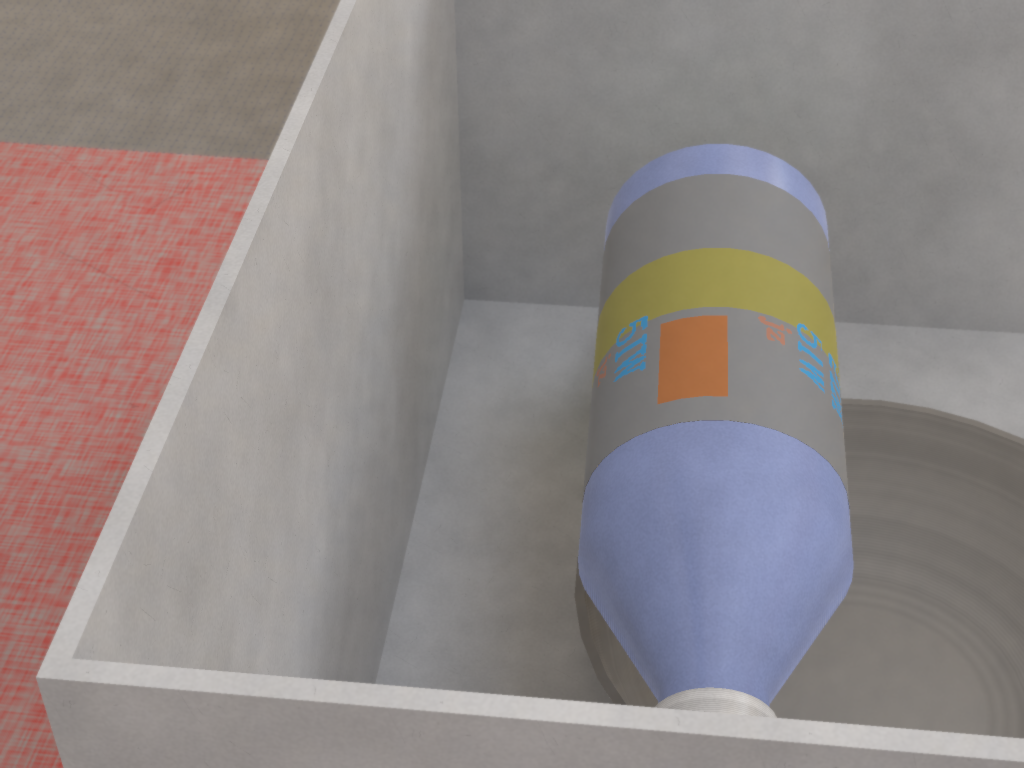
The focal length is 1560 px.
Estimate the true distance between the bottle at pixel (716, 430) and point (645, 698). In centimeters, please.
12.4 centimeters
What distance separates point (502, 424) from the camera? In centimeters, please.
60.8 centimeters
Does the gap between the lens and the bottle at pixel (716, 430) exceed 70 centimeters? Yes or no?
no
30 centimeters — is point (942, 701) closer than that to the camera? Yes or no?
no
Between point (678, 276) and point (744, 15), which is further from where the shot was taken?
point (744, 15)
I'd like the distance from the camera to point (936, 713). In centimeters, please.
49.2 centimeters
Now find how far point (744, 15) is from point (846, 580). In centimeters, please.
26.4 centimeters
